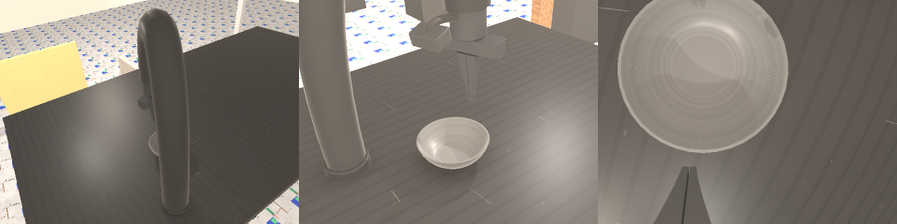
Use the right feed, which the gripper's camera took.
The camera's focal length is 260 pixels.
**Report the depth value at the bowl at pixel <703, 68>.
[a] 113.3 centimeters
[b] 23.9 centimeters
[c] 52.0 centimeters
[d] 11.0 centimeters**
b

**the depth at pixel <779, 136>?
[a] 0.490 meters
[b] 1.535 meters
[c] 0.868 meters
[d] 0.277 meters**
d

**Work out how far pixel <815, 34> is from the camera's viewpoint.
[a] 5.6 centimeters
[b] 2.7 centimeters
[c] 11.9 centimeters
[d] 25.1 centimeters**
d

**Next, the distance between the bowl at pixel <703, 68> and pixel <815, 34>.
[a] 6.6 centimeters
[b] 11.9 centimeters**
b

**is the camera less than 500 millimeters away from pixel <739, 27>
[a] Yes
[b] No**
a

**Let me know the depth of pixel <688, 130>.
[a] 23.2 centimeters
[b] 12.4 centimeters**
a

